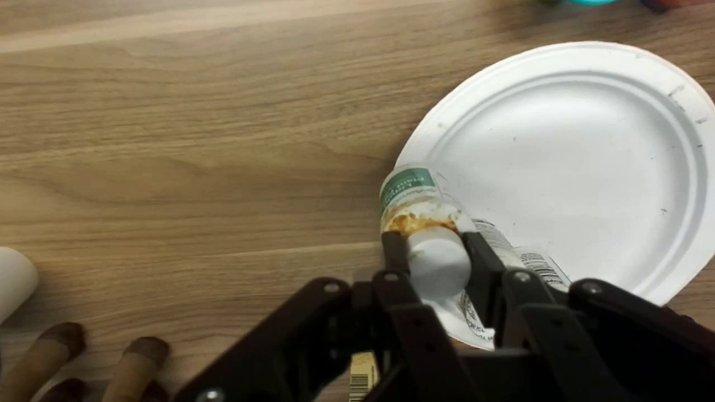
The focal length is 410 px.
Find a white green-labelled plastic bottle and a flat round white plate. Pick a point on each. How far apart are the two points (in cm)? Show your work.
White green-labelled plastic bottle: at (417, 202), depth ≈ 18.0 cm
Flat round white plate: at (581, 153), depth ≈ 26.9 cm
Difference in the image plane ≈ 12.4 cm
Depth difference = 26.9 - 18.0 = 8.9 cm
Straight-line distance = √(difference in the image plane² + depth difference²) = √(12.4² + 8.9²) = 15.3 cm
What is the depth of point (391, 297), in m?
0.12
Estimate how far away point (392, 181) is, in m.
0.22
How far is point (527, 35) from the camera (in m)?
0.25
